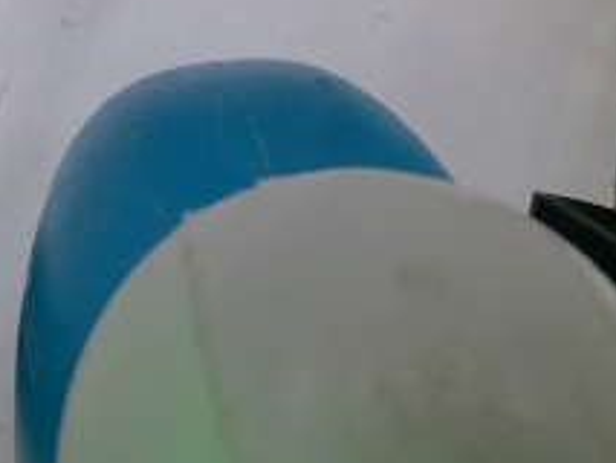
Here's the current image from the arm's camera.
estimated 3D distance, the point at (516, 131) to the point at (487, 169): 21 millimeters
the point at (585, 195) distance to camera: 262 millimeters
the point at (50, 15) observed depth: 242 millimeters
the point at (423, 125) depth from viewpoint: 257 millimeters
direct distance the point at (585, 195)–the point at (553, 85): 47 millimeters
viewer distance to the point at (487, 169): 257 millimeters
